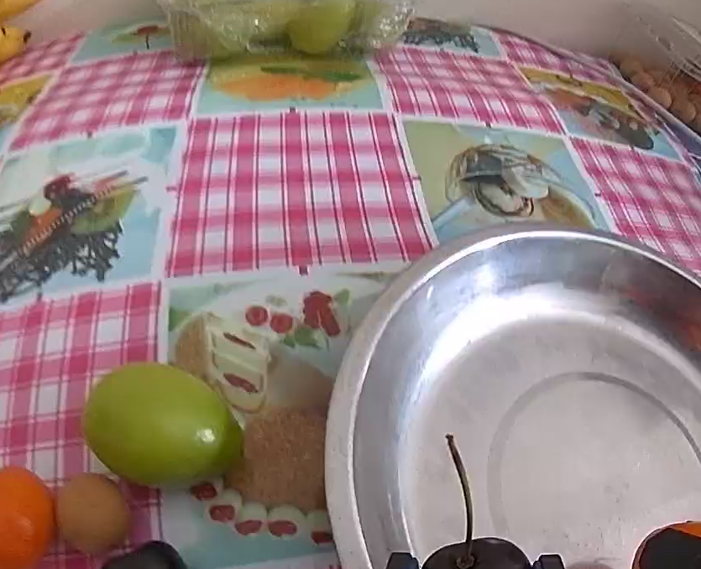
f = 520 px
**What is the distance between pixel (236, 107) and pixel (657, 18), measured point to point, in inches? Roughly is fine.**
16 in

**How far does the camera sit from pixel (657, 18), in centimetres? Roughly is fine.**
41 cm

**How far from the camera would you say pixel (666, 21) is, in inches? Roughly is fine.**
16 in

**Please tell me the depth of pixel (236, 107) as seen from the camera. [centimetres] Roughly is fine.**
31 cm

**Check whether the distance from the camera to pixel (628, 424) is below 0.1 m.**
no

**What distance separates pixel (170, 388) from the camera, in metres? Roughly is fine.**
0.15 m

